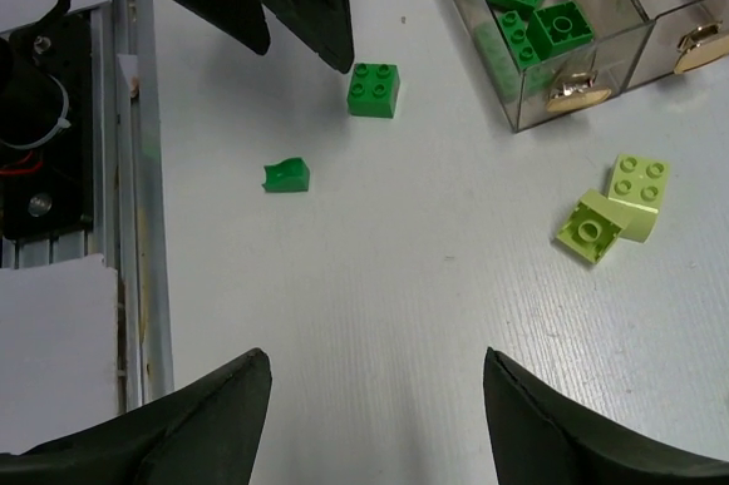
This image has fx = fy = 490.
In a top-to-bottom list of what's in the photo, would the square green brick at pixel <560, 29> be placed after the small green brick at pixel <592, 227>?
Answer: no
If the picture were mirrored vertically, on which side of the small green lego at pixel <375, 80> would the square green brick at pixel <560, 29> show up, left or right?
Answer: right
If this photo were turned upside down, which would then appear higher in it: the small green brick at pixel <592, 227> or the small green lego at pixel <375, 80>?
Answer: the small green brick
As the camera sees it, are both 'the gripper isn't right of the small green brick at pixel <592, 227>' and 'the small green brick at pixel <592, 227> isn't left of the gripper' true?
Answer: yes
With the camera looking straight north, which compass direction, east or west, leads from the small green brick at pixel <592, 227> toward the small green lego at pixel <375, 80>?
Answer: west
